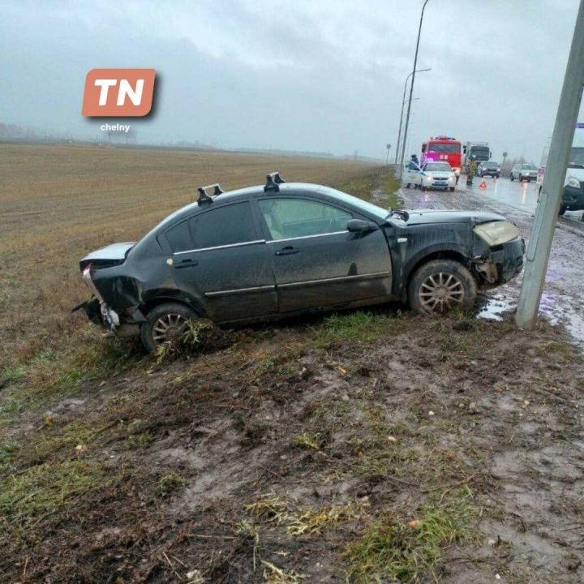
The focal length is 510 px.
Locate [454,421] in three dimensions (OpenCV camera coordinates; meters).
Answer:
(1.13, 0.90, 3.56)

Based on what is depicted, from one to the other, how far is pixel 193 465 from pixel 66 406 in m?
2.36

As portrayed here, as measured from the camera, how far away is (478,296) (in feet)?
21.0

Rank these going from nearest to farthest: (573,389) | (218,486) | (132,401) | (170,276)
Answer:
(218,486), (573,389), (132,401), (170,276)

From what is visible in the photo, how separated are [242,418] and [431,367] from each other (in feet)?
5.49

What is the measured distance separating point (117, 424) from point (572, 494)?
10.9 feet

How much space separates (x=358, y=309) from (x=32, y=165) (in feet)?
187

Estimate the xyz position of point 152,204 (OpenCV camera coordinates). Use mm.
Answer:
(-6942, -4351, 25547)

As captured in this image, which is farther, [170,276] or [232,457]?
[170,276]

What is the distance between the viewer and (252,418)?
391cm

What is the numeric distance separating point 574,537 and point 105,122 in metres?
15.6

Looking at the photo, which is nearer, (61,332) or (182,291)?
(182,291)

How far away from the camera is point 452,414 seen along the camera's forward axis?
3.66 meters

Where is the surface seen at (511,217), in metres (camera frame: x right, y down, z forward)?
(6.17, -2.09, 14.41)

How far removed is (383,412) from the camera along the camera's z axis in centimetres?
375

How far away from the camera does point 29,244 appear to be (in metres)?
15.8

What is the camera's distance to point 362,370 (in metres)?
4.42

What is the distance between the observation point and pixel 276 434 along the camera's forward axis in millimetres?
3656

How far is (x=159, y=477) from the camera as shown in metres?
3.34

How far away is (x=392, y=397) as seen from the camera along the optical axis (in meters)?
3.95

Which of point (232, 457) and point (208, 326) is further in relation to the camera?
point (208, 326)

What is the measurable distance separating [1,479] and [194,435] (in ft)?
4.62

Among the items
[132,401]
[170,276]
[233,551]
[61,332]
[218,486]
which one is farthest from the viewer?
[61,332]
